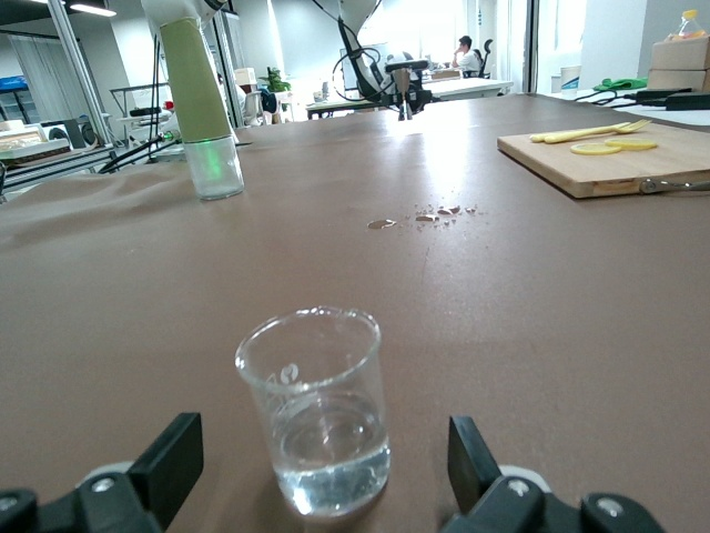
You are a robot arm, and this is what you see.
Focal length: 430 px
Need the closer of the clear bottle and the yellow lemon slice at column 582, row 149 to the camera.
When the clear bottle and the yellow lemon slice at column 582, row 149 are compared by distance to the camera, the closer is the yellow lemon slice.
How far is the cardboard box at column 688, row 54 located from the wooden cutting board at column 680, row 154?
The distance from the cardboard box at column 688, row 54 to the wooden cutting board at column 680, row 154 is 78.4cm.
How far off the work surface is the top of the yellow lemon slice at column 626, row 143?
The top of the yellow lemon slice at column 626, row 143 is 2.4cm above the work surface.
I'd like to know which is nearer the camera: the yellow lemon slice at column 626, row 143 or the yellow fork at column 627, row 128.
Between the yellow lemon slice at column 626, row 143 and the yellow fork at column 627, row 128, the one more in the foreground is the yellow lemon slice.
